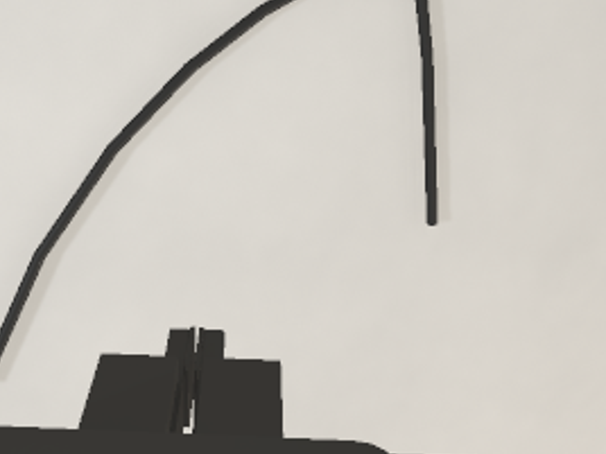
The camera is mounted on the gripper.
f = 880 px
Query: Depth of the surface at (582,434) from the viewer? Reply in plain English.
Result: The surface at (582,434) lies at roughly 46.9 centimeters from the camera.
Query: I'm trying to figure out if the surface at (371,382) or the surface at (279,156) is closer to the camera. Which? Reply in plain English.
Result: Checking the surface at (371,382) against the surface at (279,156), the one with less depth is the surface at (279,156).
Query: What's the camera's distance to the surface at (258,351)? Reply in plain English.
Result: The depth of the surface at (258,351) is 37.3 centimeters.
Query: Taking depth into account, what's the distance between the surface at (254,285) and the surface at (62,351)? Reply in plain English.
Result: The distance separating the surface at (254,285) and the surface at (62,351) is roughly 8.0 centimeters.
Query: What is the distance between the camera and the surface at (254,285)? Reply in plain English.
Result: The surface at (254,285) sits 35.9 centimeters from the camera.
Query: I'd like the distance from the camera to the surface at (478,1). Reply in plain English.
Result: The distance between the lens and the surface at (478,1) is 34.8 centimeters.
